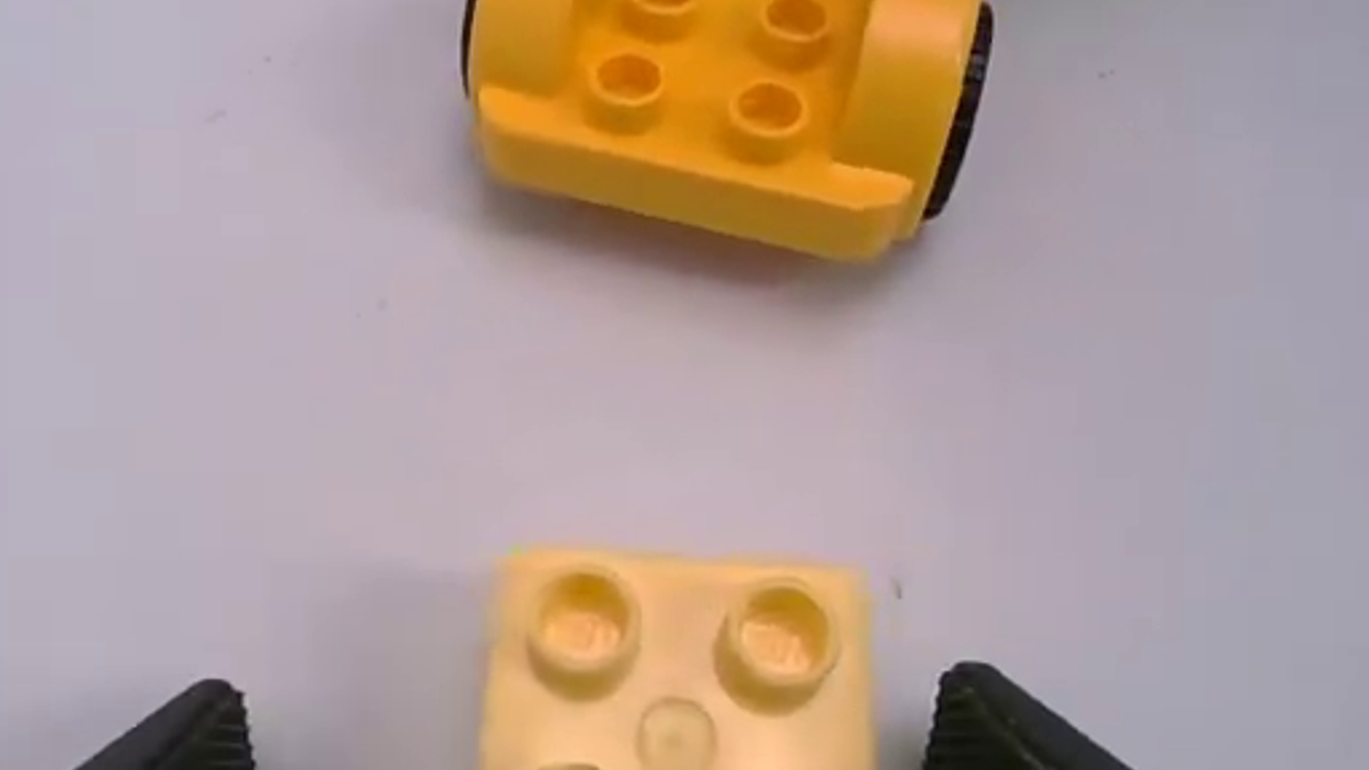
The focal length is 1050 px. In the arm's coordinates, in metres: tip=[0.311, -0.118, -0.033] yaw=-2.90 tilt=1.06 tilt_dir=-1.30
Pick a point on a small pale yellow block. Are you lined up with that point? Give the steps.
Small pale yellow block: at (672, 747)
Spot straight below the gripper: (592, 731)
Gap right in the picture: about 0.007 m
Gap up in the picture: about -0.005 m
Picture right, in the arm's axes = (cos(yaw), sin(yaw)) = (cos(-2.90), sin(-2.90)) = (-0.971, -0.239)
Picture up, in the arm's axes = (-sin(yaw), cos(yaw)) = (0.239, -0.971)
Move = gap right * picture right + gap up * picture up = 0.007 * (-0.971, -0.239) + (-0.005) * (0.239, -0.971) = (-0.008, 0.003) m
Target = tip + move = (0.311, -0.118) + (-0.008, 0.003) = (0.303, -0.115) m
Length of the move = sqrt((-0.008)^2 + 0.003^2) = 0.009 m
Lined up (within 0.02 m)? 0.009 < 0.02, so yes
